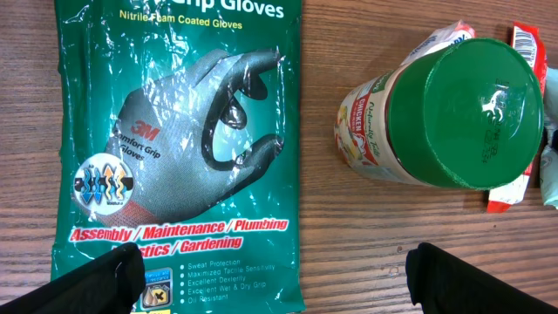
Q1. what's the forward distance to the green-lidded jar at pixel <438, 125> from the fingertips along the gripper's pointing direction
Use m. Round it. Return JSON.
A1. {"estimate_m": 0.04}

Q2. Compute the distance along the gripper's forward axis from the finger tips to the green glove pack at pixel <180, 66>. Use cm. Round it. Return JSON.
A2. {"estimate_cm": 9}

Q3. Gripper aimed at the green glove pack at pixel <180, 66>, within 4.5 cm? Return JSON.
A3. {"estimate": false}

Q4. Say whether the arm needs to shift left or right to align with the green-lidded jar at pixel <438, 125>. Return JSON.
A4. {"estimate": "right"}

